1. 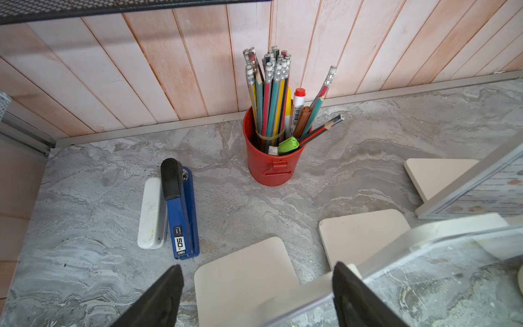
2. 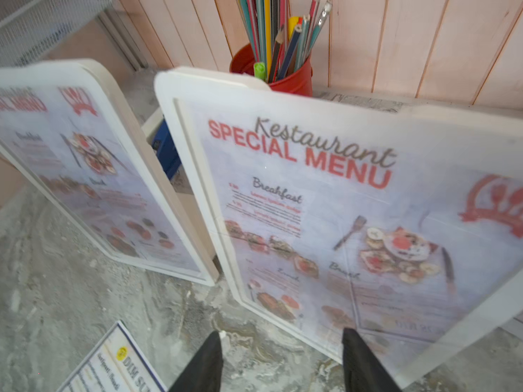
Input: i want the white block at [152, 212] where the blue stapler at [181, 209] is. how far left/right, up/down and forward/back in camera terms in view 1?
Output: Right by 4.5 centimetres, up by 0.5 centimetres and back by 0.5 centimetres
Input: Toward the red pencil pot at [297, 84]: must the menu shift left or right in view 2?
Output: Right
